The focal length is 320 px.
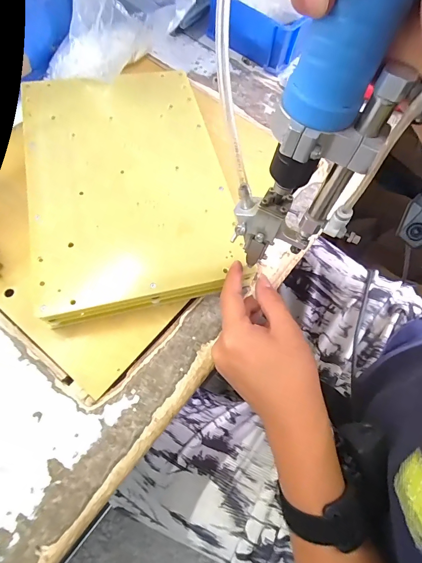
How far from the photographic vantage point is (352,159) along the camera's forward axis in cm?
17.0

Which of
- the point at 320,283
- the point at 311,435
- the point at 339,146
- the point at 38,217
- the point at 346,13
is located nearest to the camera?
the point at 346,13

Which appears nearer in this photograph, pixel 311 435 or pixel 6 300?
pixel 311 435

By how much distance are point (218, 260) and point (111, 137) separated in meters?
0.190

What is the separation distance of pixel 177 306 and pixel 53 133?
0.232m

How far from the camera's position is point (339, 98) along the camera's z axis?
0.150 metres

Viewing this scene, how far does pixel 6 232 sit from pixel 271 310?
0.926ft

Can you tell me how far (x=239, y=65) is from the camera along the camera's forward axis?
18.86 inches

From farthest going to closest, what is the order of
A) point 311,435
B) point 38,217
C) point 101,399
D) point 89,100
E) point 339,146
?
1. point 89,100
2. point 38,217
3. point 101,399
4. point 311,435
5. point 339,146

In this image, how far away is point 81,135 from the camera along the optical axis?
352 mm

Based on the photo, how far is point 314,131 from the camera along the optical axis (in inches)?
6.42

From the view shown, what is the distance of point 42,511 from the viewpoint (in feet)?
0.770

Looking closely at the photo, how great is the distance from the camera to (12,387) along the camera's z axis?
270mm

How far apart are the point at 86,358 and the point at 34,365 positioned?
0.141 feet

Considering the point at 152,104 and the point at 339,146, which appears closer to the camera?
the point at 339,146

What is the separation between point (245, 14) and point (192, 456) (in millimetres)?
574

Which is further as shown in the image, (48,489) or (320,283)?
(320,283)

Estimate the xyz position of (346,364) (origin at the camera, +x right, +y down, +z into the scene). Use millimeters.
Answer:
(168, 103, 401)

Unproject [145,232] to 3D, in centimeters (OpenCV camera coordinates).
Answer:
(-6.3, -4.7, 30.9)

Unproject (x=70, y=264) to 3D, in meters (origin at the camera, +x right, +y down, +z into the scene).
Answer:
(-0.126, -0.016, 0.288)

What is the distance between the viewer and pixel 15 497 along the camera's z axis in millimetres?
237

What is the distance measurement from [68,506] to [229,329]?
0.177 m

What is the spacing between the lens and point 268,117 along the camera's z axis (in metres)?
0.440
